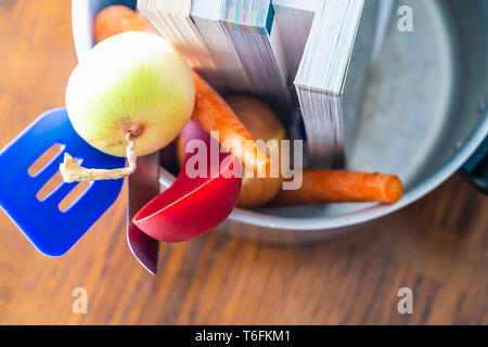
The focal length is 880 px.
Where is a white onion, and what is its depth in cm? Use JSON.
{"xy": [130, 94], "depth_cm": 59.1}
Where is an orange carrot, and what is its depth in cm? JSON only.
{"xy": [343, 188], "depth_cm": 70.7}
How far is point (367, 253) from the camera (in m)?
0.761
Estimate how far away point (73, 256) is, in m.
0.766
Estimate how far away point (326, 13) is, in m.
0.594
